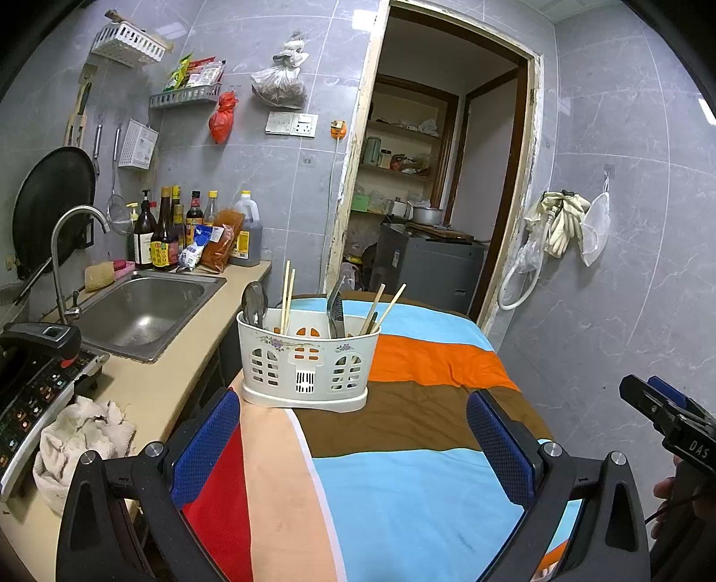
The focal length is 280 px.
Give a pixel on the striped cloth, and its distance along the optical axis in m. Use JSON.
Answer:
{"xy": [403, 403], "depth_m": 0.412}

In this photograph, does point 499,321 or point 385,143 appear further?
point 385,143

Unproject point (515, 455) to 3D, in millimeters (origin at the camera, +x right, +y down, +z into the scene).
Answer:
(49, 43, 65)

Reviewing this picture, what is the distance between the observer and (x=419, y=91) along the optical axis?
1639mm

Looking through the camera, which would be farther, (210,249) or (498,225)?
(498,225)

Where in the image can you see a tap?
(55, 257)

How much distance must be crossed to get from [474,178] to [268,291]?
152.6cm

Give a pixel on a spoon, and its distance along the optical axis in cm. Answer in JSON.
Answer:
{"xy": [254, 301], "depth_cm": 33.5}

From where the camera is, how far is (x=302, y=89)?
653mm

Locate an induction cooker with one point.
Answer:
(31,381)

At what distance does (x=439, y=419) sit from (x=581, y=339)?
0.730m

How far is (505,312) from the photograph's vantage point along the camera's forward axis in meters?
1.114

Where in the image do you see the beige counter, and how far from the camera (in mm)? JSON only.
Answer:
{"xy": [148, 394], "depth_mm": 309}

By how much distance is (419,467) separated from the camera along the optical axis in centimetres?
29.5

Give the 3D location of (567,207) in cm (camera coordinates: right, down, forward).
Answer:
(76.2, -37.3, 71.3)

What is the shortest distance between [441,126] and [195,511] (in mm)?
2551

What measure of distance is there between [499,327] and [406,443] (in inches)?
40.17

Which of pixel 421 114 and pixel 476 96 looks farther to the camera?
pixel 421 114

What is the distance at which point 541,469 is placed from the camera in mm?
56

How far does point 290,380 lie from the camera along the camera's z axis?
345 mm

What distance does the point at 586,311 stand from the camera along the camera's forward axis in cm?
69.3

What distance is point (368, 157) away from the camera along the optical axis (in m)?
1.946

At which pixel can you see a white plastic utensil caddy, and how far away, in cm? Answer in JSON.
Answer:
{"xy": [309, 363], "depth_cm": 33.4}
